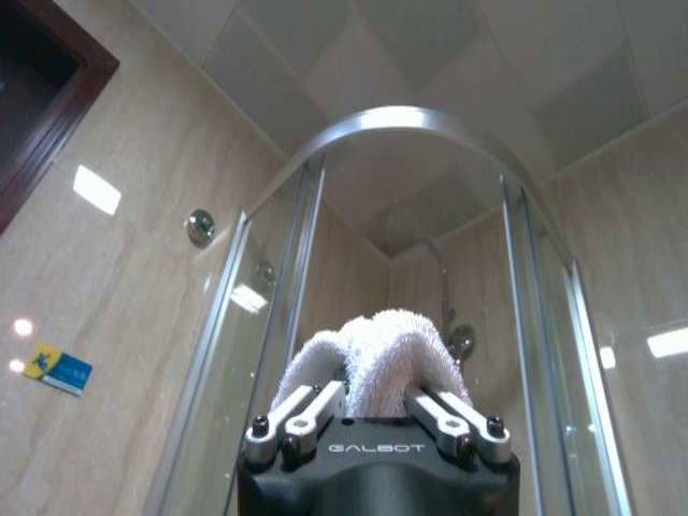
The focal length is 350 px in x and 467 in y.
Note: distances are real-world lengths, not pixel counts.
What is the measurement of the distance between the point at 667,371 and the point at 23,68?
194.6 centimetres

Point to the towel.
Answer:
(375, 348)

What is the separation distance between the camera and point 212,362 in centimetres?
106.2

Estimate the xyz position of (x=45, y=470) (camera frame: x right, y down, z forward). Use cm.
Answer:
(-68.4, 35.1, 79.8)

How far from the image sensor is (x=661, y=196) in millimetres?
1097

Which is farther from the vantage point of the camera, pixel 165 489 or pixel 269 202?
pixel 269 202

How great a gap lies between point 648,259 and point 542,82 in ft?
1.767

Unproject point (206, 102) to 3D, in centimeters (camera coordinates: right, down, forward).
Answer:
(-54.3, -47.8, 136.8)

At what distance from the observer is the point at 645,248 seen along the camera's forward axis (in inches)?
42.28

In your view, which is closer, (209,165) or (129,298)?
(129,298)

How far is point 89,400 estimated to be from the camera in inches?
34.80

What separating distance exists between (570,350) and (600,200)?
19.04 inches

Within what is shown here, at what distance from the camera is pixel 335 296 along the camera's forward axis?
5.294 feet

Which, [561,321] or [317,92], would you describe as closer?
[561,321]

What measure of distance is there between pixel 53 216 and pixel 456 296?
1441 mm

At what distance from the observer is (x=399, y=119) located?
94.1cm

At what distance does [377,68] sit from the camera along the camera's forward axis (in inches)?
49.57

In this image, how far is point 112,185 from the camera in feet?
3.457
